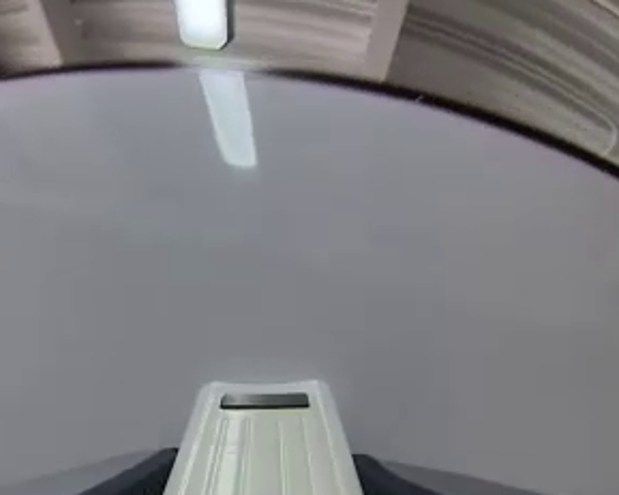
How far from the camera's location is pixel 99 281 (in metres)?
0.12

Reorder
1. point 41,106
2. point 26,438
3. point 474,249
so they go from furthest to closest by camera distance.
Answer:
point 41,106, point 474,249, point 26,438

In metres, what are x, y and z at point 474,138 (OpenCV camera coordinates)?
(0.123, -0.082, 0.229)

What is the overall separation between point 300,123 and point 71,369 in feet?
0.67

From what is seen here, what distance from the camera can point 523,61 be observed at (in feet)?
3.88

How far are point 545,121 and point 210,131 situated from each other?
1708 millimetres

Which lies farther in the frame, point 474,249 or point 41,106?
point 41,106

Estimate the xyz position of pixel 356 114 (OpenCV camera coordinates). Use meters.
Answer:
(0.036, -0.098, 0.235)

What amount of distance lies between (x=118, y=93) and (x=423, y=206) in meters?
0.28

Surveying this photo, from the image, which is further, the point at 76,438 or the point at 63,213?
the point at 63,213

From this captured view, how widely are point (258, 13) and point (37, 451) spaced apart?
160.8cm

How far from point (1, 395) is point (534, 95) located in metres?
1.80

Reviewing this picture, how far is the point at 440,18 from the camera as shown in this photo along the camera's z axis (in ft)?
3.81

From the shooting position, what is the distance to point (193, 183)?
0.611 ft

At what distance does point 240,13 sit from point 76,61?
1.01 m

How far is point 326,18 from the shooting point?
4.037ft

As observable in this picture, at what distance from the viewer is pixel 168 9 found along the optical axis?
1282mm

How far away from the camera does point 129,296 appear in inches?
4.79

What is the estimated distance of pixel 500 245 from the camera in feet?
0.56

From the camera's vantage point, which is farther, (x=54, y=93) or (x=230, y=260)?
(x=54, y=93)

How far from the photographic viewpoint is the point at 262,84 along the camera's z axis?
0.26m

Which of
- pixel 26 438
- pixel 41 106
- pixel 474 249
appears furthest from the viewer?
pixel 41 106

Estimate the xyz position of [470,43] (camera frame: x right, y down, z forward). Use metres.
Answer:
(0.677, -0.847, 1.204)
